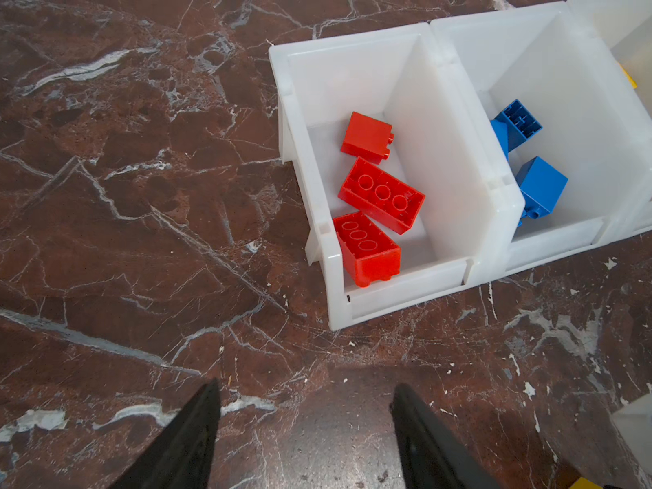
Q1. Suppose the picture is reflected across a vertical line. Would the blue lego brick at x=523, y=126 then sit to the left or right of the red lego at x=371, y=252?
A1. left

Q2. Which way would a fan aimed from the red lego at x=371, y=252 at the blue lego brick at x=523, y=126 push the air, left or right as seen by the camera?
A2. right

